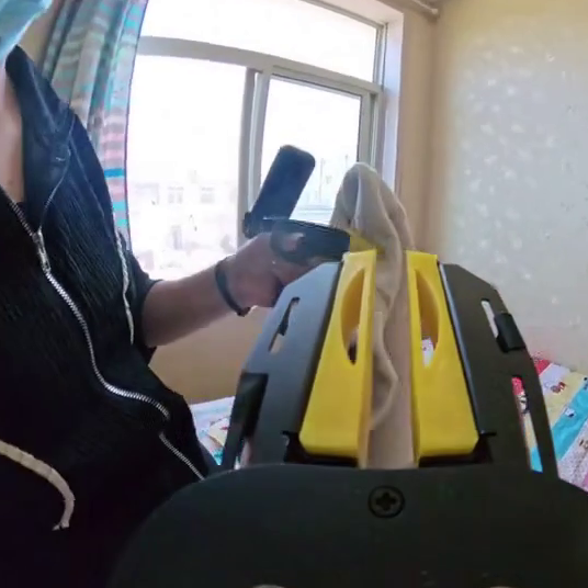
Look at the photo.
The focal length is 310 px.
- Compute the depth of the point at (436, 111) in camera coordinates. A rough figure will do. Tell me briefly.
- 1.5 m.
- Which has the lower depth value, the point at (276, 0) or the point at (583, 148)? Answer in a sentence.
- The point at (583, 148) is the nearer one.
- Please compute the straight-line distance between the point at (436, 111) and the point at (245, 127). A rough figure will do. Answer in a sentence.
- They're about 1.1 m apart.
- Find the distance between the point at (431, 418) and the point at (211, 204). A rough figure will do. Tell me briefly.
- Around 1.5 m.
